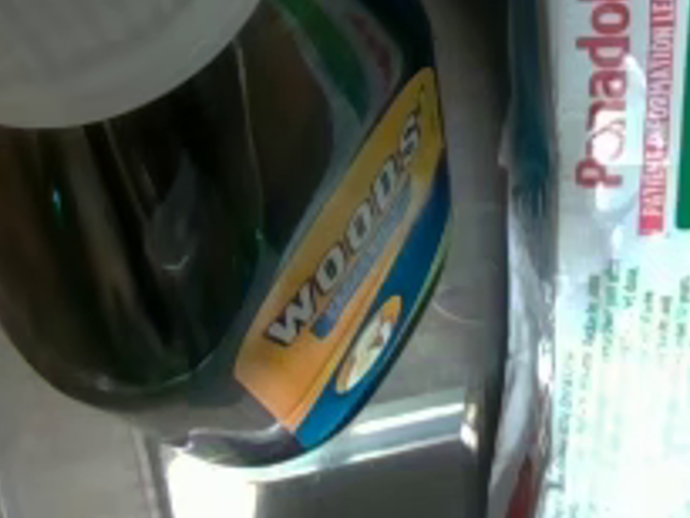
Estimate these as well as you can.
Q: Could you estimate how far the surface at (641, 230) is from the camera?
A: In camera coordinates, the surface at (641, 230) has a depth of 12.5 centimeters.
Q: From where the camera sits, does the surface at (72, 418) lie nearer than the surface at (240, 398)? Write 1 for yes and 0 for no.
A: 0
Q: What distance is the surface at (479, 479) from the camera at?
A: The surface at (479, 479) is at a depth of 18.8 centimeters.
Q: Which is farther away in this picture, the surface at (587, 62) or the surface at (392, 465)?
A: Ranking the surface at (587, 62) and the surface at (392, 465) by depth, the farther comes out as the surface at (392, 465).
